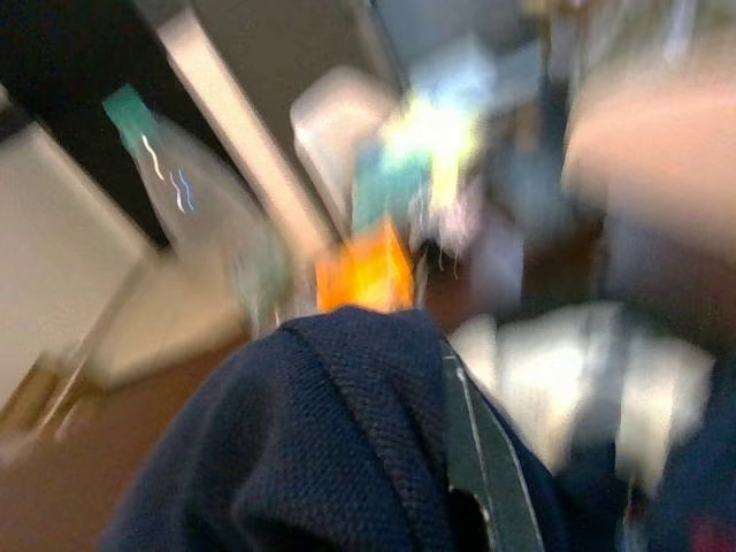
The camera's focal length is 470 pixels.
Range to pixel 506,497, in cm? 6.8 cm from the camera.
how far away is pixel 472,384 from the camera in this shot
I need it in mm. Somewhere near 84 mm.
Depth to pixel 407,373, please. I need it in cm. Somewhere near 8.1 cm.
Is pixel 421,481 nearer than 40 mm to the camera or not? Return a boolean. False
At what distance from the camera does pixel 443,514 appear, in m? That's 0.066 m.
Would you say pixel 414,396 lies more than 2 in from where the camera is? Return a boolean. True
